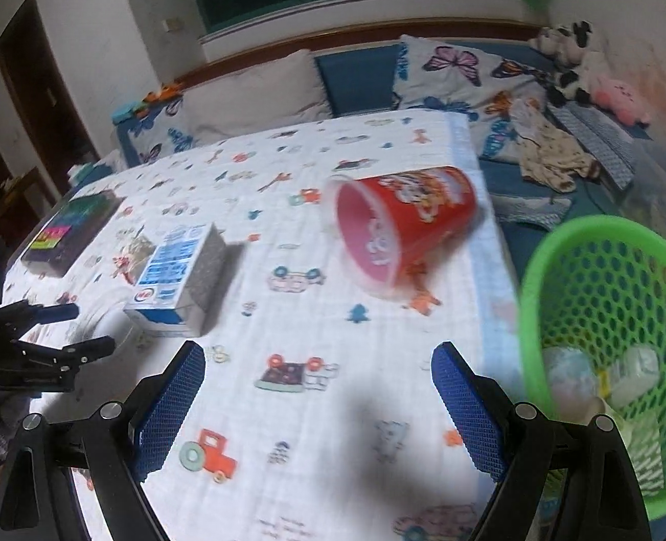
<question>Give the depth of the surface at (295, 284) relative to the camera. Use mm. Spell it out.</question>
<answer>two hundred sixty-nine millimetres</answer>
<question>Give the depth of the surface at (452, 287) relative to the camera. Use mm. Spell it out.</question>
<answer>two hundred thirty-two millimetres</answer>
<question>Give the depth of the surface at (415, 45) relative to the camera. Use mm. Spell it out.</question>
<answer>nine hundred nine millimetres</answer>
